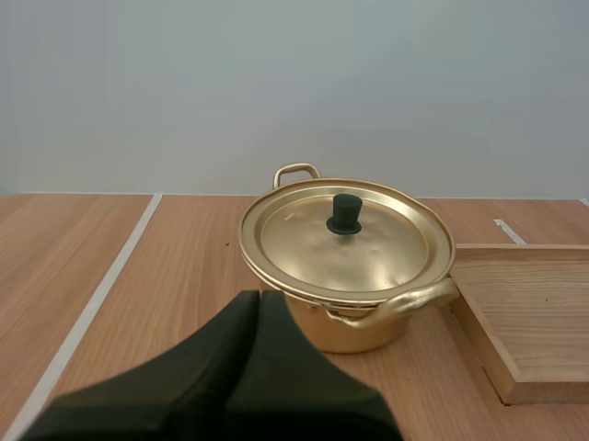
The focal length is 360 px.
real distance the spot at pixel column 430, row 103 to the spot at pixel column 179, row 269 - 35.1 centimetres
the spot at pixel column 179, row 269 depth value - 35.3 centimetres
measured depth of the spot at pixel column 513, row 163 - 49.1 centimetres
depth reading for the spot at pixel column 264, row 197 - 32.7 centimetres
